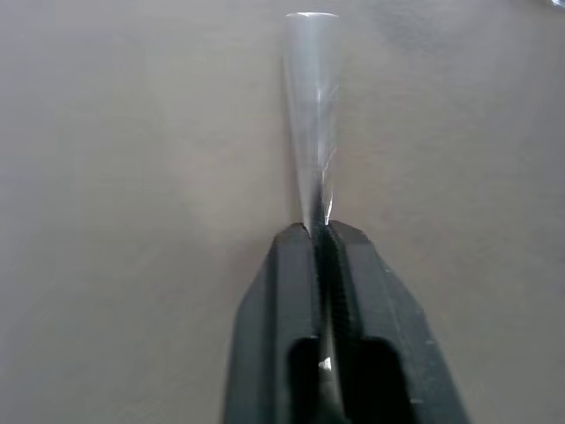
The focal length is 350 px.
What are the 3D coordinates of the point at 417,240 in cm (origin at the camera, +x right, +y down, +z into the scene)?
(4.1, 0.8, 10.6)

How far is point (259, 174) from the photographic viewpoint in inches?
4.29

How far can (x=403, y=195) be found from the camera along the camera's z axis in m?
0.110

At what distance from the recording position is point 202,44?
12.3 cm

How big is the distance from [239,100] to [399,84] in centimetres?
5.7

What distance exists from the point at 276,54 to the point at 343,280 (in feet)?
0.285

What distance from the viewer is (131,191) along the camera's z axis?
10.6 centimetres

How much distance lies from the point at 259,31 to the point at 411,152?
2.71 inches

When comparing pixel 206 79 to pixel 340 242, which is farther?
pixel 206 79

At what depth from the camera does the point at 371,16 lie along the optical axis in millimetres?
130

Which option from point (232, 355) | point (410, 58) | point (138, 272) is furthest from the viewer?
point (410, 58)

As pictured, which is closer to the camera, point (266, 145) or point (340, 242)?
point (340, 242)

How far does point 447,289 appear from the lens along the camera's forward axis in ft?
0.329

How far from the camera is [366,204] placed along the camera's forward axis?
4.26 inches

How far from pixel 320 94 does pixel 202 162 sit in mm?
45

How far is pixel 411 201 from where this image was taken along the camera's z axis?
0.358ft

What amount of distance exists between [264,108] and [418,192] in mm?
57

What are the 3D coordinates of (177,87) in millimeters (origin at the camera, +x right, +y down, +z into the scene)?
(-36, -43, 118)

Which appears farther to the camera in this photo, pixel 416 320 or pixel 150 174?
pixel 150 174

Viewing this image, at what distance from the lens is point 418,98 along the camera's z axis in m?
0.123

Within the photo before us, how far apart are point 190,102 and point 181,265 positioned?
55 mm

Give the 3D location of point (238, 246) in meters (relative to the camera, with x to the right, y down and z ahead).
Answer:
(-0.013, 0.010, 0.103)

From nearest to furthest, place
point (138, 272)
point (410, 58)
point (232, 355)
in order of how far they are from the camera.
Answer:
point (232, 355)
point (138, 272)
point (410, 58)
